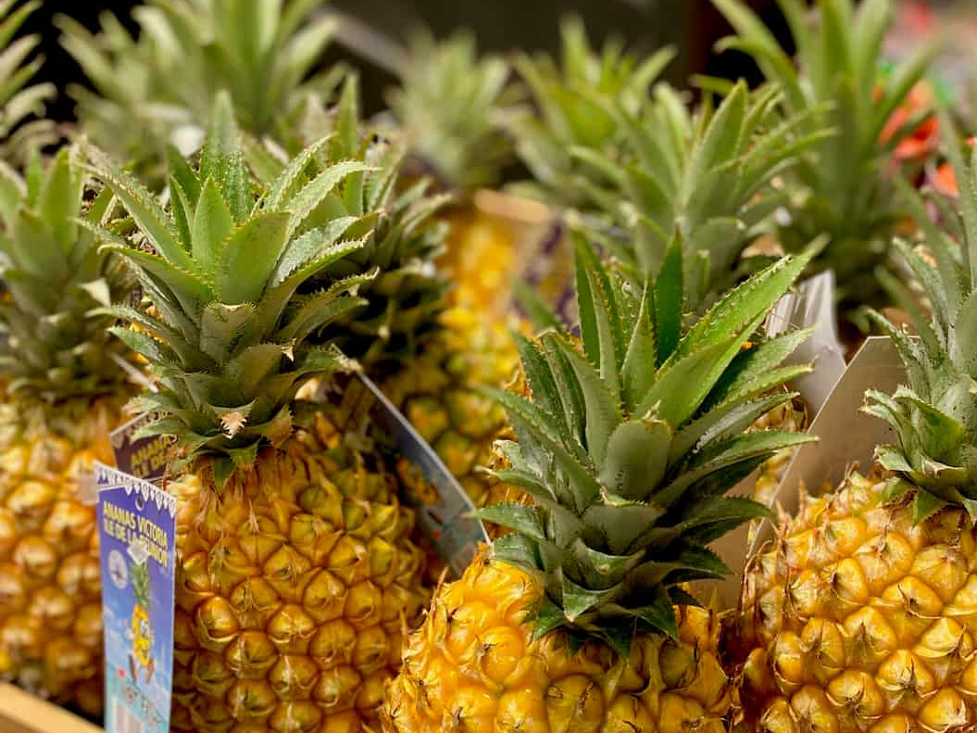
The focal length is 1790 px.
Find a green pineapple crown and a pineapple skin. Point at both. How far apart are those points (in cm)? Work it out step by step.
Green pineapple crown: at (640, 447), depth ≈ 49.8 cm
Pineapple skin: at (890, 692), depth ≈ 52.9 cm
Difference across the image ≈ 10.5 cm
Depth difference = 52.9 − 49.8 = 3.1 cm
Total distance = √(difference across the image² + depth difference²) = √(10.5² + 3.1²) = 10.9 cm
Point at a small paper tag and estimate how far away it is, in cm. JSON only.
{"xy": [139, 619], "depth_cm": 59.0}
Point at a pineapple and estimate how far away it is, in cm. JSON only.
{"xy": [268, 477], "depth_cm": 57.7}
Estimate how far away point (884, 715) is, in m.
0.532
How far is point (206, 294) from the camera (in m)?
0.545
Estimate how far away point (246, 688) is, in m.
0.579
